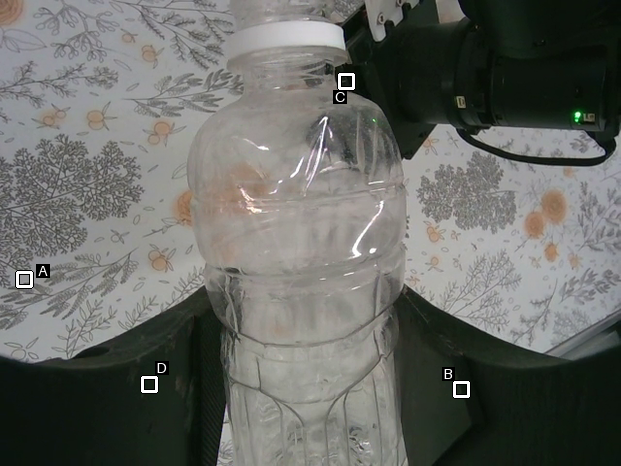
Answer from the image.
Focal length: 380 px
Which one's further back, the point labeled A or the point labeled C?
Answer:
The point labeled A.
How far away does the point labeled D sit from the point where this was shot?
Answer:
0.068m.
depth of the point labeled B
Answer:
0.062m.
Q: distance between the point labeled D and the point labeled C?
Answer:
0.197m.
